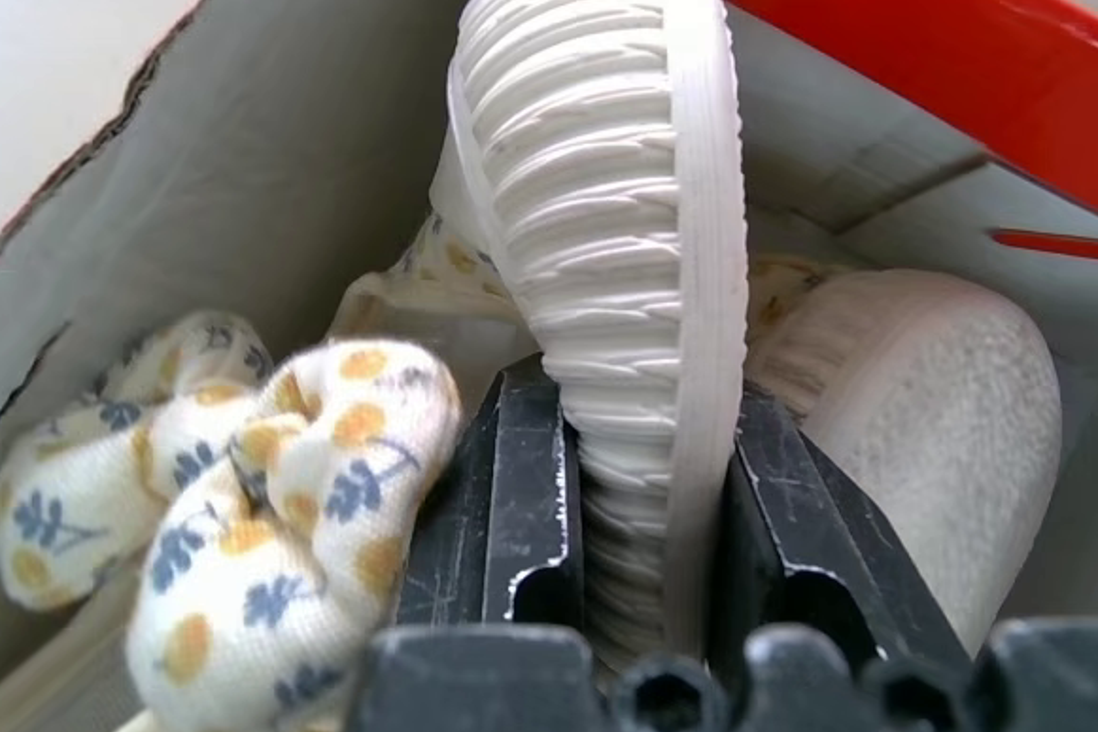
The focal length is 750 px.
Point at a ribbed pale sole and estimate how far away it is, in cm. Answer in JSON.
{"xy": [617, 316], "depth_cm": 6.5}
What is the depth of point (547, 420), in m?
0.069
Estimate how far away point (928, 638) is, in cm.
5.6
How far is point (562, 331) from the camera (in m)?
0.067
